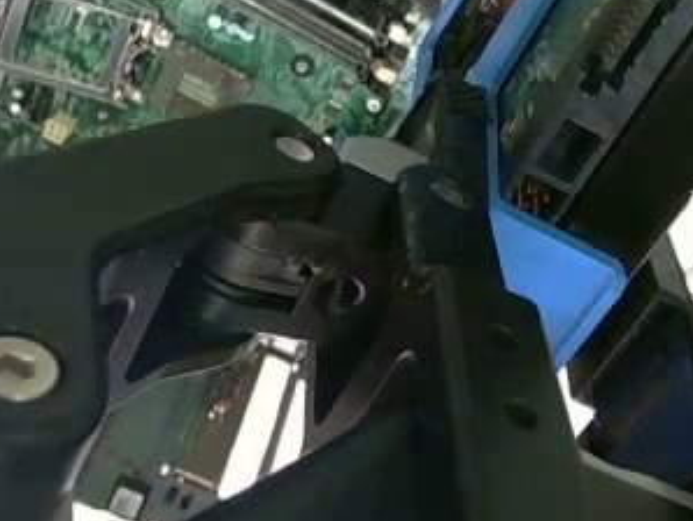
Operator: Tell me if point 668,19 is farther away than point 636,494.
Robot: yes
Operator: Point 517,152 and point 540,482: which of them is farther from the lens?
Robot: point 517,152
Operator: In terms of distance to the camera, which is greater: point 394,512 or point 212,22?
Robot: point 212,22
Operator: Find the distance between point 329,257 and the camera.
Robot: 11.5 cm
